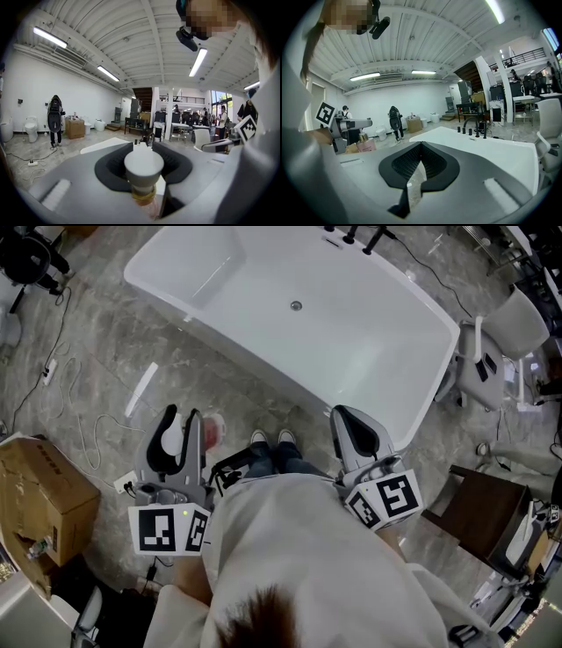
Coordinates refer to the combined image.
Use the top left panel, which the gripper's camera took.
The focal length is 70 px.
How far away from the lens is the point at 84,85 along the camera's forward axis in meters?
2.378

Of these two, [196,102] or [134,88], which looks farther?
[196,102]

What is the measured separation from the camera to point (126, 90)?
4526mm

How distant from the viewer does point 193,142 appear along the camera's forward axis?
2.450m

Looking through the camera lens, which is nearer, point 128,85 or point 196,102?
point 128,85

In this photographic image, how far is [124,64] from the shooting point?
7.214 ft

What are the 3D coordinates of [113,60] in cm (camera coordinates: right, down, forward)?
(-99.5, -184.5, 190.6)

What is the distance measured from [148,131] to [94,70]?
401.0cm

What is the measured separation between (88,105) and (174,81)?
4470mm

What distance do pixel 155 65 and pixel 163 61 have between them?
1.133 feet

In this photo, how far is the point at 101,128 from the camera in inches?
119.28

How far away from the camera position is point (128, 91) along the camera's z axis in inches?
183.20

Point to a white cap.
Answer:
(143, 165)

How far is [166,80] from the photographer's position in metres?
3.040

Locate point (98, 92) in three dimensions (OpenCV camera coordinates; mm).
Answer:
(-2357, -1075, 3196)

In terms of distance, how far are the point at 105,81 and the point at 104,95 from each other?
84.6 centimetres

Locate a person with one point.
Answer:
(55, 118)

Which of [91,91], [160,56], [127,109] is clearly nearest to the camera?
[160,56]

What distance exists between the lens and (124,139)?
8.306 ft
